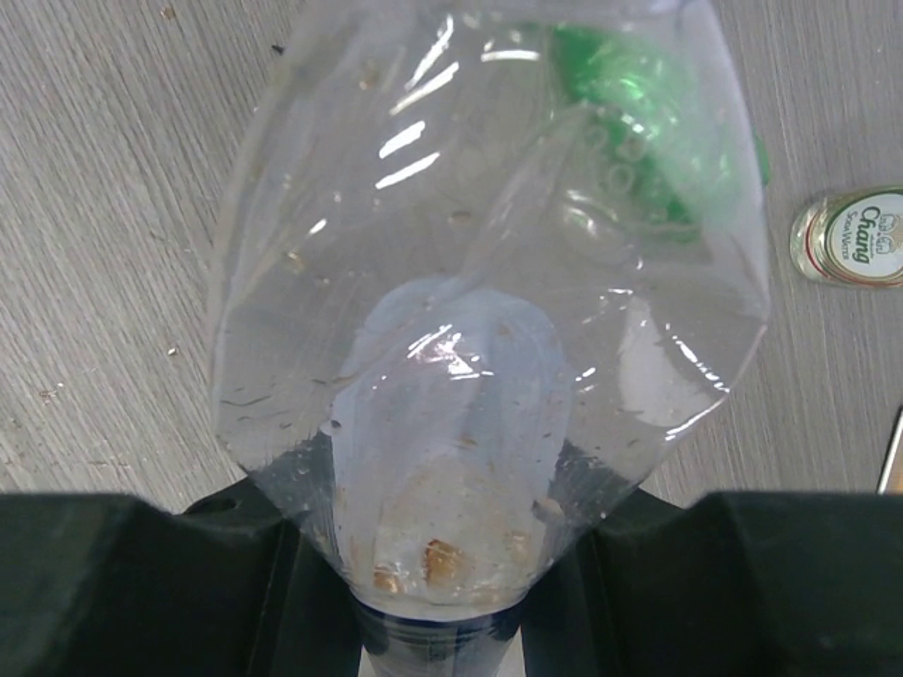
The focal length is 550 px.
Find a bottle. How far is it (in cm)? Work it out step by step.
Location: (848, 236)
Endpoints: (846, 193), (846, 285)
Size in the image = 285 - 193 = 92 px
Actual size ≈ 5.7 cm
Distance from the camera = focal length × actual size / size in the image = 550 × 5.7 / 92 = 34.1 cm
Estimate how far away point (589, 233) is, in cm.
30.7
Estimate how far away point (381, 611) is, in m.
0.072
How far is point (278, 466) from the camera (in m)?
0.093
